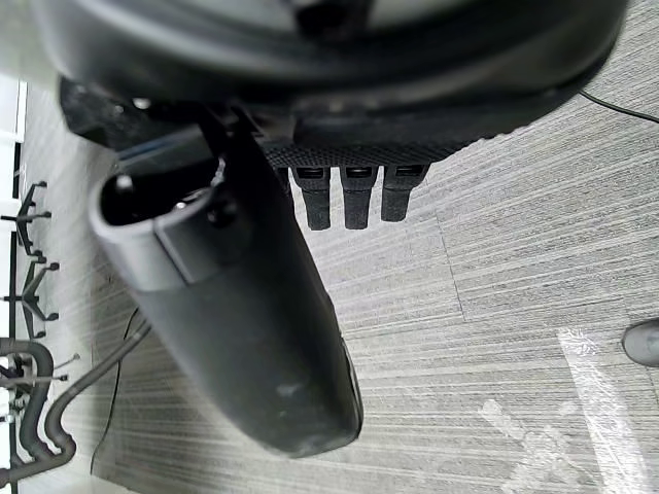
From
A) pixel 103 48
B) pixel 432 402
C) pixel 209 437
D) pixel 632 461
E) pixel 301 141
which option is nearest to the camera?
pixel 103 48

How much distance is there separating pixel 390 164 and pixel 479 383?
0.625 meters

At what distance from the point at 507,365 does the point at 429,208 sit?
1.099ft

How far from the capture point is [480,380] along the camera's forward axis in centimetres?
58.8

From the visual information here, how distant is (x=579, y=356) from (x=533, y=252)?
18.1 cm

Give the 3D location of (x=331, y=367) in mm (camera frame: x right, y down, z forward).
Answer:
(-1, 26, 69)

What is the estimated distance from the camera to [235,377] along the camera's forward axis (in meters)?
0.059

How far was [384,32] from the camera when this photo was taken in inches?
1.58

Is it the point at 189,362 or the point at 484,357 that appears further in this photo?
the point at 484,357

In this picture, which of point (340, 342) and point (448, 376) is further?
point (448, 376)

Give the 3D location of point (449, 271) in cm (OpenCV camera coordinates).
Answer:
(23.7, 4.1, 63.4)

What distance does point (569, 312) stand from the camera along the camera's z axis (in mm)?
513

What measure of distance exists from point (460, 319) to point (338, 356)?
23.91 inches

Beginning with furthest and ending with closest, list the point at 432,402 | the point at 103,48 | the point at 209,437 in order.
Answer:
the point at 209,437 → the point at 432,402 → the point at 103,48

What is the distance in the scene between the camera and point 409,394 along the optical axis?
669 mm

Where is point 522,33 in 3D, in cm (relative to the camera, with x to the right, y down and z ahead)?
(2.6, -3.0, 4.2)

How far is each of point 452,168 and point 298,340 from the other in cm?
65.9

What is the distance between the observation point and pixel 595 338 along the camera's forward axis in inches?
19.32

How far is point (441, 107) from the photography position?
0.051 meters

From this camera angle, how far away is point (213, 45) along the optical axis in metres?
0.040

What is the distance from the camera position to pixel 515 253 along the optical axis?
0.566 m

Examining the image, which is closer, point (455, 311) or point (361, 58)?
point (361, 58)

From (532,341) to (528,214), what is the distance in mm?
224
